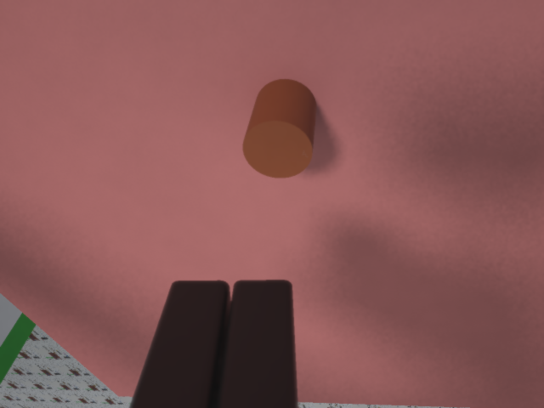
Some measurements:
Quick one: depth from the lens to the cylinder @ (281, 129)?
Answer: 0.117 meters
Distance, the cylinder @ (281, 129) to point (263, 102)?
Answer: 0.014 meters
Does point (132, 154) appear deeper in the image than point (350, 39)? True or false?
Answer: true
